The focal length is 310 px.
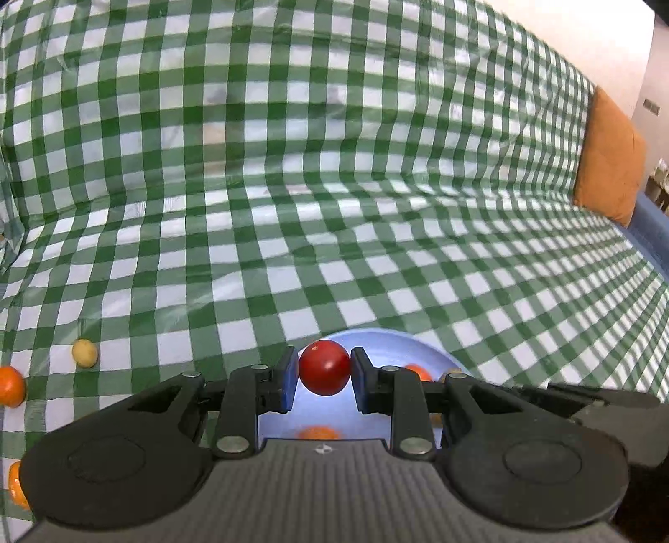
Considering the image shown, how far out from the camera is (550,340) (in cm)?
33.2

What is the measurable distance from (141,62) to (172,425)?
0.430m

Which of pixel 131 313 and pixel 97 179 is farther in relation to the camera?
pixel 97 179

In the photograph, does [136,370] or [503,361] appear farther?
[503,361]

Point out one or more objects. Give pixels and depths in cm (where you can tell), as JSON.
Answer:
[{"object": "orange cushion", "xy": [610, 158]}, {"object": "pale wall", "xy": [606, 37]}, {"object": "green-and-white checked cloth", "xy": [334, 188], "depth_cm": 47.1}]

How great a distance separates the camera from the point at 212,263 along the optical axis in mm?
327

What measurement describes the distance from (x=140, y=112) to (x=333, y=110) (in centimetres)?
28.4

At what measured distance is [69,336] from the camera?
0.731ft

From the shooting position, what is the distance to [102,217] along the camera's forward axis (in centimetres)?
35.1

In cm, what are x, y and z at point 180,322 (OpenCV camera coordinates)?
(-14.0, 4.2, 27.0)

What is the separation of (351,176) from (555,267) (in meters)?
0.414

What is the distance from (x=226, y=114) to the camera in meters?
0.373

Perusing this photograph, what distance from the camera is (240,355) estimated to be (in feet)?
0.861

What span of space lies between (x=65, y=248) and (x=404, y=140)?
0.554m

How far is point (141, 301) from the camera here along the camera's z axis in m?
0.273

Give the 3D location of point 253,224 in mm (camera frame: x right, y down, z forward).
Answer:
(-94, -68, 382)

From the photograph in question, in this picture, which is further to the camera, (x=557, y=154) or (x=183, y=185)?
(x=557, y=154)

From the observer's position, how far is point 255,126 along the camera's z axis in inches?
15.73
